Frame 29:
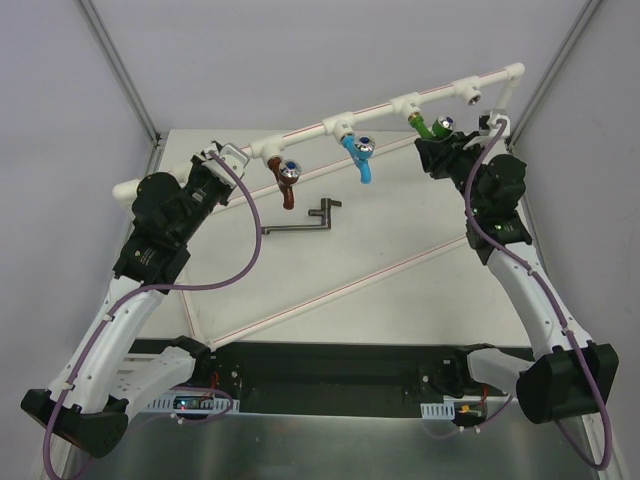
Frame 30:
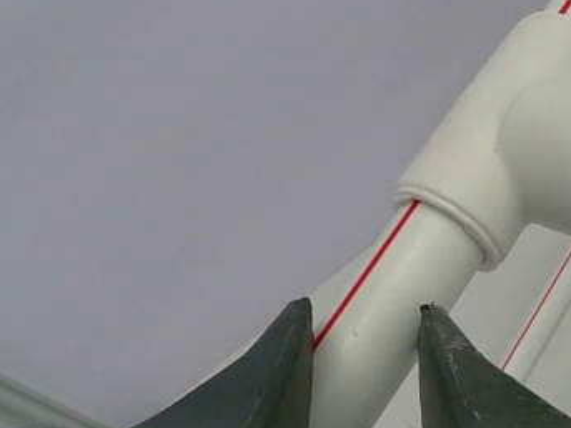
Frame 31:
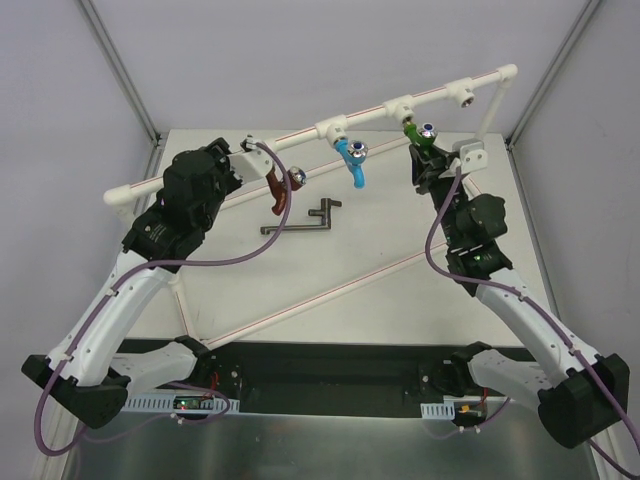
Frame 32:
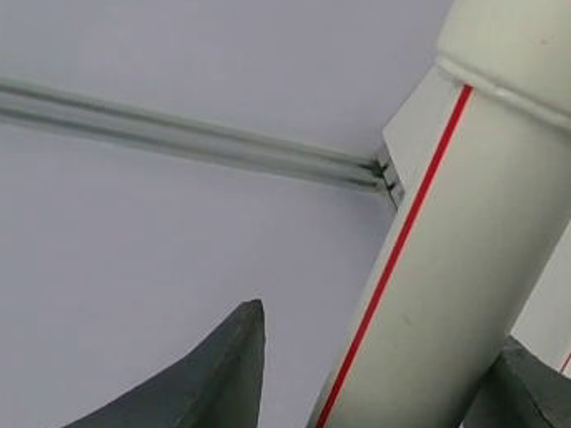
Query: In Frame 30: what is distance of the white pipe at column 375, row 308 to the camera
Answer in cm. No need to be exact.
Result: 14cm
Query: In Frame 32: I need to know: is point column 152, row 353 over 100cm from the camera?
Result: no
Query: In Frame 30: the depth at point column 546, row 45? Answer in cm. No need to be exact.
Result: 15cm
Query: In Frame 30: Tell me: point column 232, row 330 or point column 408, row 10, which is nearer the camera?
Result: point column 408, row 10
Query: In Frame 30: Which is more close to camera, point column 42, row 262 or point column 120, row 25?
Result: point column 120, row 25
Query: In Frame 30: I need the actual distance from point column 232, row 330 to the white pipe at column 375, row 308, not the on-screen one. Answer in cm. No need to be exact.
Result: 64cm
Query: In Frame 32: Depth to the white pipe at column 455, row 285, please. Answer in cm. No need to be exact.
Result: 10cm
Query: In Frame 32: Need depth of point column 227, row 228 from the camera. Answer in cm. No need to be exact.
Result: 67cm
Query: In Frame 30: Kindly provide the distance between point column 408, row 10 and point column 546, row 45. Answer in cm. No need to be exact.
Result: 48cm
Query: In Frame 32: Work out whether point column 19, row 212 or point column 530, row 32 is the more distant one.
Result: point column 19, row 212
